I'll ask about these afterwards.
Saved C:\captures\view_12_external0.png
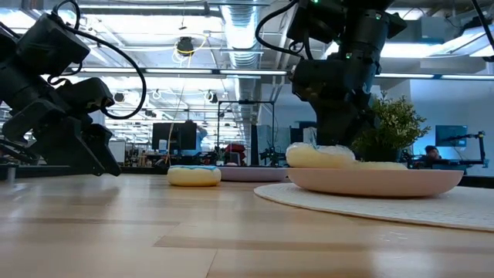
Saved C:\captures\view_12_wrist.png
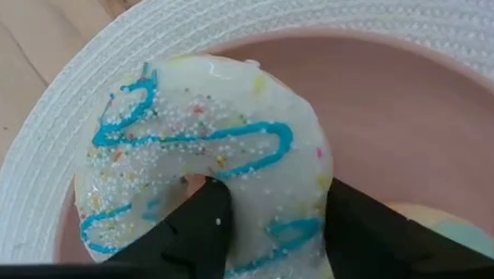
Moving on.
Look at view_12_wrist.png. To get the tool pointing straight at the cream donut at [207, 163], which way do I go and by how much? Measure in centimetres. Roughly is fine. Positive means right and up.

-2, +1

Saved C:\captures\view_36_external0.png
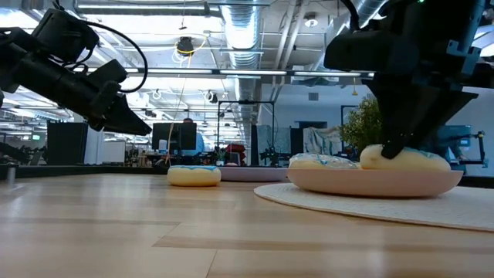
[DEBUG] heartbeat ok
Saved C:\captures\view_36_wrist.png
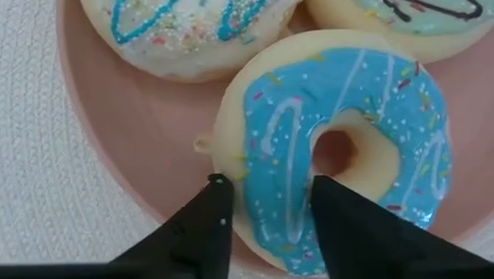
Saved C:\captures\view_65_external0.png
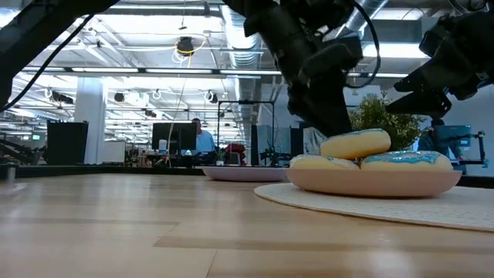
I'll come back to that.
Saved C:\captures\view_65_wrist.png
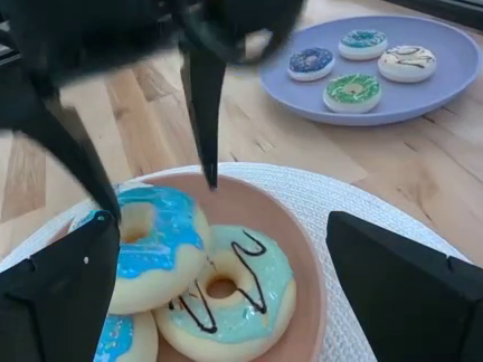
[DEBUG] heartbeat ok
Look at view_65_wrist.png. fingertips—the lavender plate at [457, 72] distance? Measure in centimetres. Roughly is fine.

34

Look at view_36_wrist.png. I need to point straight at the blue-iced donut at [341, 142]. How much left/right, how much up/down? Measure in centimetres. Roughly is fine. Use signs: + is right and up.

+3, +0

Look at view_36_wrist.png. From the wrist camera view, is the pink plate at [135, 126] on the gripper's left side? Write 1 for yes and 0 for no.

1

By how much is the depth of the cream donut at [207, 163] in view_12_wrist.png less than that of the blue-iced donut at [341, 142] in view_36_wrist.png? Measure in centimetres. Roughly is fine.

4

